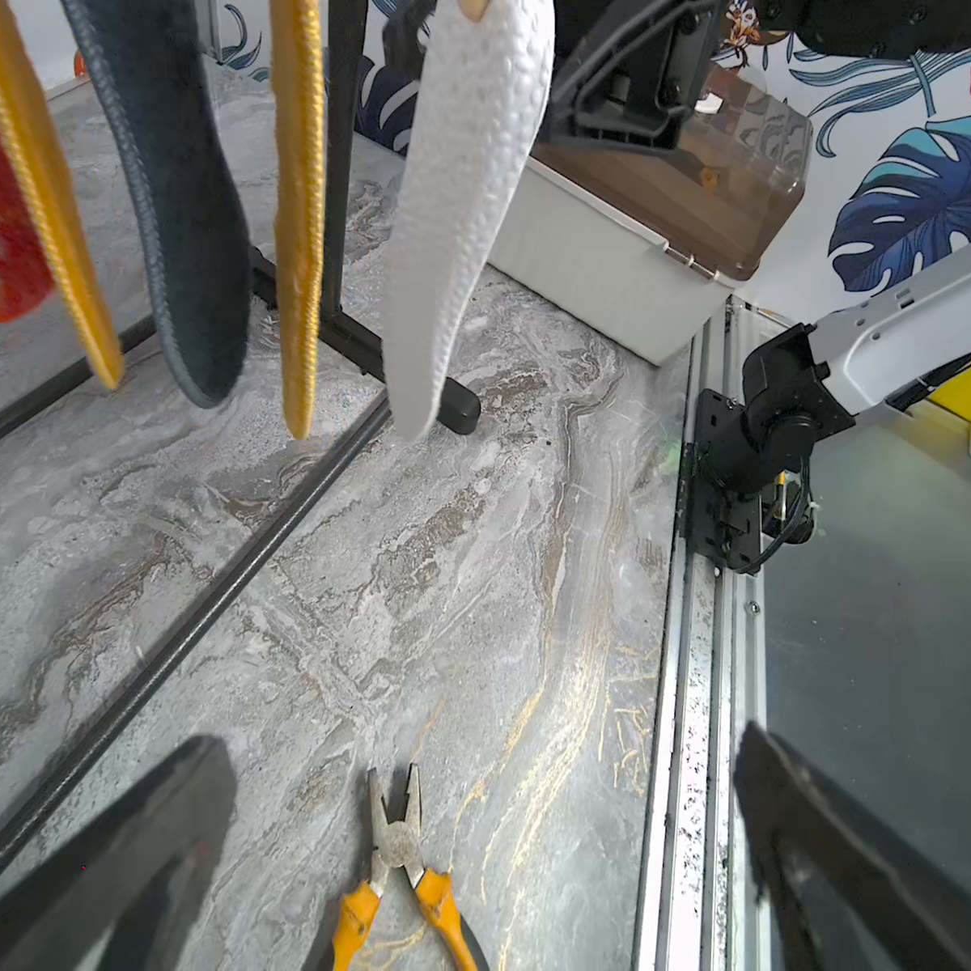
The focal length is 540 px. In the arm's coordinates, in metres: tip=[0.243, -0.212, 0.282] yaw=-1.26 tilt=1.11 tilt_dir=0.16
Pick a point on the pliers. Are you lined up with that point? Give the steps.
Pliers: pixel (396, 850)
Going straight down, the gripper lands at: (354, 841)
Error right in the picture: about 0.022 m
Error up in the picture: about -0.004 m
Picture right, in the arm's axes = (cos(yaw), sin(yaw)) = (cos(-1.26), sin(-1.26)) = (0.306, -0.952)
Picture up, in the arm's axes = (-sin(yaw), cos(yaw)) = (0.952, 0.306)
Move = error right * picture right + error up * picture up = 0.022 * (0.306, -0.952) + (-0.004) * (0.952, 0.306) = (0.003, -0.022) m
New position = tip + move = (0.243, -0.212) + (0.003, -0.022) = (0.246, -0.234) m
Length of the move = sqrt(0.003^2 + (-0.022)^2) = 0.022 m
Lined up (within 0.02 m)? 0.022 >= 0.02, so no
